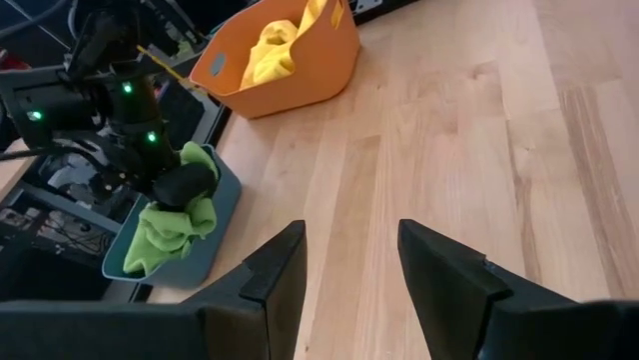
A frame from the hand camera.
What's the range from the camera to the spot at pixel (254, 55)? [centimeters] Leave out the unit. 58.1
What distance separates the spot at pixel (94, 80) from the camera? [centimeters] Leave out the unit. 31.8
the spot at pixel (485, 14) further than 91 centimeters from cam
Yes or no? no
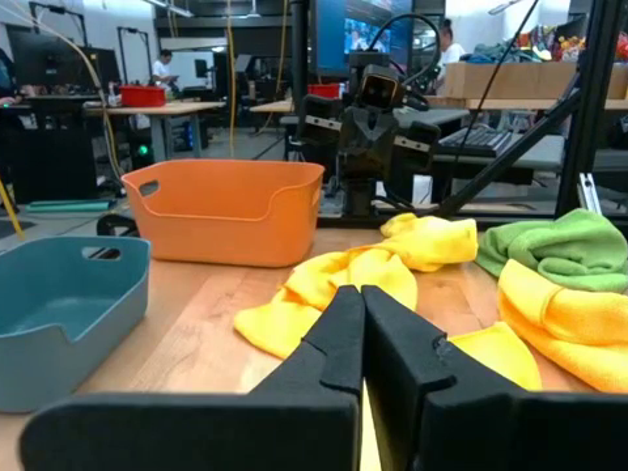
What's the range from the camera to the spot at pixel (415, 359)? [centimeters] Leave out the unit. 6.8
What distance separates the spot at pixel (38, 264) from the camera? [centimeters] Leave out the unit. 47.1
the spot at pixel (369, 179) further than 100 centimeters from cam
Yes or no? no
